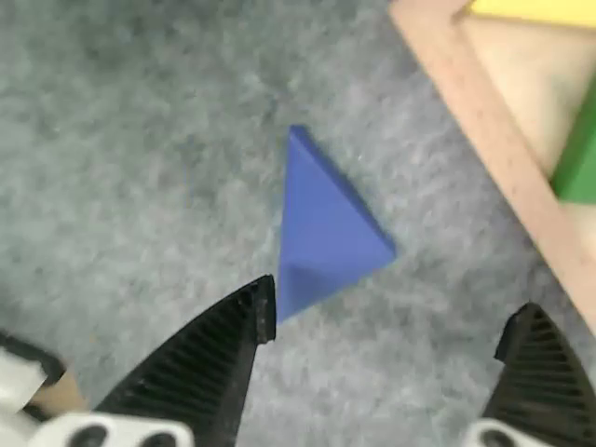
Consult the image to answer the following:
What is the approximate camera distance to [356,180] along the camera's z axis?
125mm

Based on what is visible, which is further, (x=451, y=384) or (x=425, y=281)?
(x=451, y=384)

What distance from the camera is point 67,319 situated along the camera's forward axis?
167 mm

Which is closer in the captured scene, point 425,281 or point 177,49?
point 177,49

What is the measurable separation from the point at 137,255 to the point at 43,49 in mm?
68

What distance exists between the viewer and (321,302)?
5.87 inches

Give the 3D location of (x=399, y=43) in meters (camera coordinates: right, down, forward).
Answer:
(0.023, -0.045, 0.106)

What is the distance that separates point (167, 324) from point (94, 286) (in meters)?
0.030

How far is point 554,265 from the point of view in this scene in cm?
12.0

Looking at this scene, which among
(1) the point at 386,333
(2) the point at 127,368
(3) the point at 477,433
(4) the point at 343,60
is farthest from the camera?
(2) the point at 127,368

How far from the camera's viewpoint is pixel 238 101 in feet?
0.384

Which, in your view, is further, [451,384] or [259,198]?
[451,384]

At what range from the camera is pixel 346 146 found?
120 mm

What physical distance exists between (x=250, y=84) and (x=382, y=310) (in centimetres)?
8.7

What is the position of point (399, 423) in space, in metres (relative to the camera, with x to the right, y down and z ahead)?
(0.038, 0.083, 0.175)

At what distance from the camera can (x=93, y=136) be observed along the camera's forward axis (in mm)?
126

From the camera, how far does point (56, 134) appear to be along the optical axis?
0.418ft

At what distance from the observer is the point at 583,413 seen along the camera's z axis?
0.078 metres

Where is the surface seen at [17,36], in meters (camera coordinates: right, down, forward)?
(-0.079, -0.051, 0.114)

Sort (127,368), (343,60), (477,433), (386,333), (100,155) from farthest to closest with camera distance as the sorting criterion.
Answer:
(127,368), (386,333), (100,155), (343,60), (477,433)

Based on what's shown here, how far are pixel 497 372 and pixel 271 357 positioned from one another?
0.278 feet

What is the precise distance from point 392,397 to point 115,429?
12.3cm

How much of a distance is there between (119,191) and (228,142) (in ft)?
0.135
